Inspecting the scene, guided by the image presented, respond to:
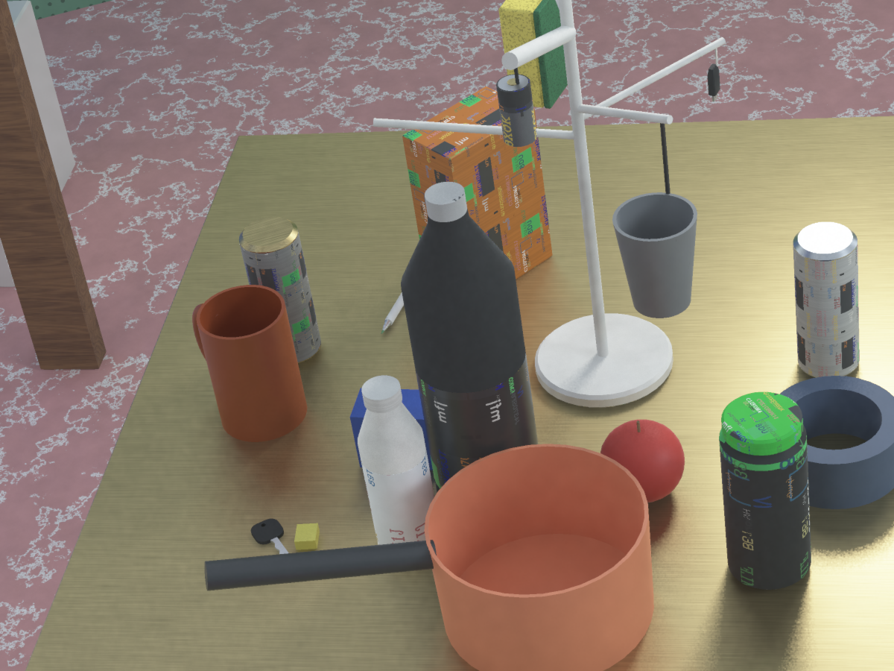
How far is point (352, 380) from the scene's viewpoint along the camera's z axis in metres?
1.966

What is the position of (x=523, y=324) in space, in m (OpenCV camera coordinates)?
(0.070, -0.010, 1.999)

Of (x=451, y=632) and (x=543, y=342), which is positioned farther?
(x=543, y=342)

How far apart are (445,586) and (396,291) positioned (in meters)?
0.493

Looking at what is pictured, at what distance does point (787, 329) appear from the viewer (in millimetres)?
1943

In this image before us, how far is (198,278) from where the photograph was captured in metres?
2.124

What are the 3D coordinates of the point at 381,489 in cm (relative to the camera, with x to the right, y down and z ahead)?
(-5.2, 12.1, 171.7)

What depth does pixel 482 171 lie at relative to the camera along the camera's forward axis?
1.964 metres

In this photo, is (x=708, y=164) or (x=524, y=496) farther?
(x=708, y=164)

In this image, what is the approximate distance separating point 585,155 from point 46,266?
1.800 m

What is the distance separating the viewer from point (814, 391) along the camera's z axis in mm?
1797

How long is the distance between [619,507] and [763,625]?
0.476 ft

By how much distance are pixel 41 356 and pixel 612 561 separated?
1.992m

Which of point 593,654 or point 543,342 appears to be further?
point 543,342

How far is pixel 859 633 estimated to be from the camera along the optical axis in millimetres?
1643

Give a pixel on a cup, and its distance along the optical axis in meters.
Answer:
(657, 251), 1.708 meters

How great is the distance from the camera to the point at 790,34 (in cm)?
411.2

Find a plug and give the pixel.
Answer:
(714, 81)

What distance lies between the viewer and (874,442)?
1738 millimetres
